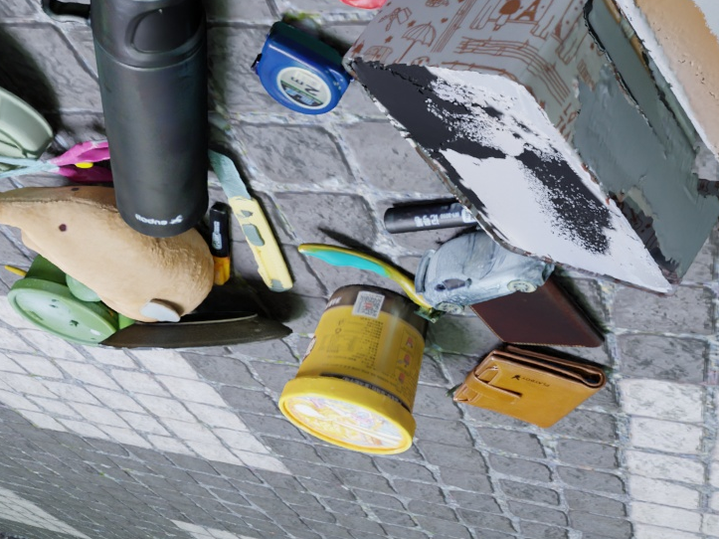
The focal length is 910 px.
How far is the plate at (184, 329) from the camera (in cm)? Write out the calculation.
Edge pixels: (99, 343), (292, 332)
Real span across the view ≈ 18.0 cm
Span in pixels = sqrt((292 - 99)^2 + (343 - 332)^2) = 193 px
Distance from the camera = focal length * real span / span in pixels = 910 * 18.0 / 193 = 84.9 cm
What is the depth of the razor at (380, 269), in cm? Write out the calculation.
Edge pixels: (303, 243), (438, 315)
Real span across the view ≈ 12.5 cm
Span in pixels = sqrt((438 - 303)^2 + (315 - 243)^2) = 153 px
Distance from the camera = focal length * real span / span in pixels = 910 * 12.5 / 153 = 74.3 cm
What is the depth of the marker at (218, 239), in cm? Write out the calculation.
Edge pixels: (219, 202), (221, 285)
Real span across the view ≈ 7.2 cm
Span in pixels = sqrt((221 - 219)^2 + (285 - 202)^2) = 83 px
Distance from the camera = focal length * real span / span in pixels = 910 * 7.2 / 83 = 78.9 cm
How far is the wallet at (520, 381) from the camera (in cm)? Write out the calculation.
Edge pixels: (452, 395), (606, 377)
Real span across the view ≈ 14.4 cm
Span in pixels = sqrt((606 - 452)^2 + (395 - 377)^2) = 155 px
Distance from the camera = focal length * real span / span in pixels = 910 * 14.4 / 155 = 84.5 cm
